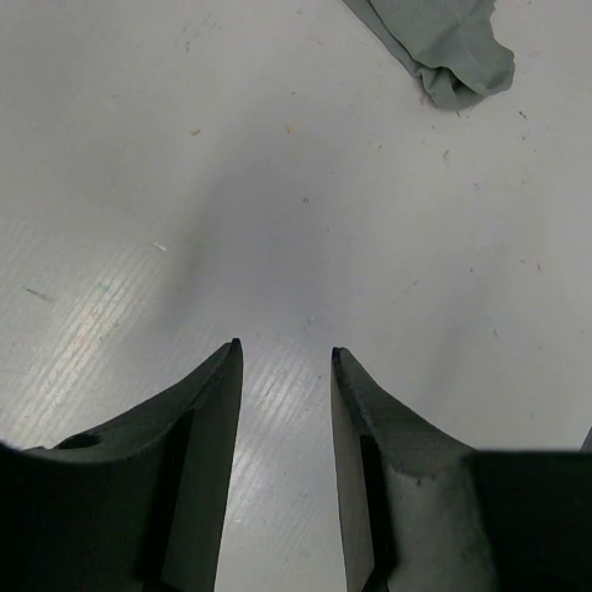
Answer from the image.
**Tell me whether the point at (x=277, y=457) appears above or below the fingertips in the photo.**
Below.

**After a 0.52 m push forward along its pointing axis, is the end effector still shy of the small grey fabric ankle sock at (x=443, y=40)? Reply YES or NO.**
NO.

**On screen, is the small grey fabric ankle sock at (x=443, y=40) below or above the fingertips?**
Above.

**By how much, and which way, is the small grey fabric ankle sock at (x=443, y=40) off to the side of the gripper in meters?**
0.091 m right.

